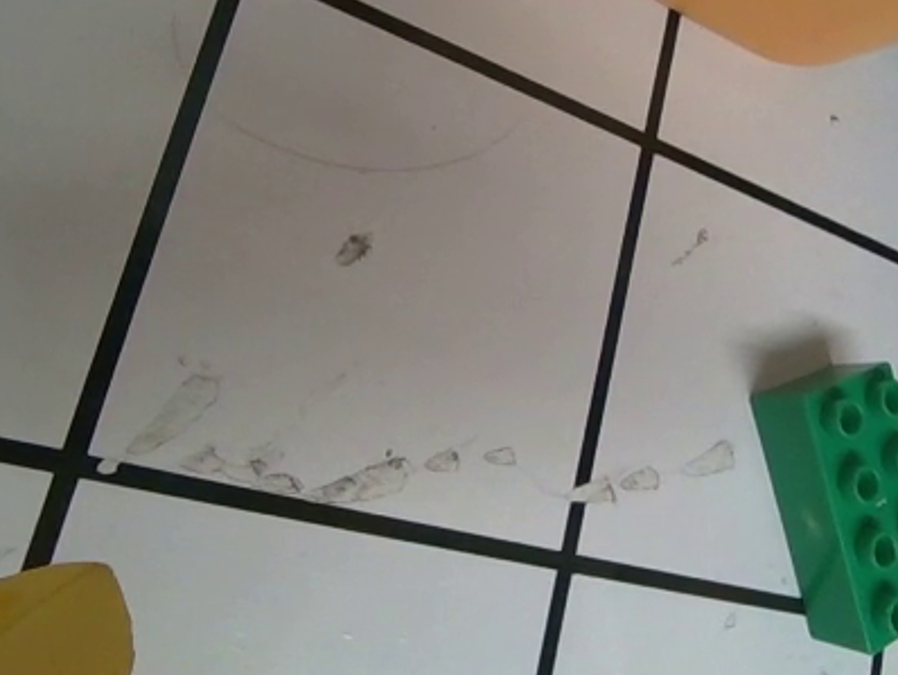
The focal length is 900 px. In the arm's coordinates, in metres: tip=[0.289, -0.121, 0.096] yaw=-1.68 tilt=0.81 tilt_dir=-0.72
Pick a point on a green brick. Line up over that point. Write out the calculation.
Green brick: pixel (856, 509)
Going straight down, the gripper lands at: (322, 533)
Gap right in the image ≈ 0.120 m
Gap up in the image ≈ 0.002 m
Image right, in the arm's axes = (cos(yaw), sin(yaw)) = (cos(-1.68), sin(-1.68)) = (-0.109, -0.994)
Image up, in the arm's axes = (-sin(yaw), cos(yaw)) = (0.994, -0.109)
Move = gap right * image right + gap up * image up = 0.120 * (-0.109, -0.994) + 0.002 * (0.994, -0.109) = (-0.011, -0.119) m
New position = tip + move = (0.289, -0.121) + (-0.011, -0.119) = (0.278, -0.240) m
Distance to move = sqrt((-0.011)^2 + (-0.119)^2) = 0.120 m
Lined up already (within 0.02 m)? 0.120 >= 0.02, so no
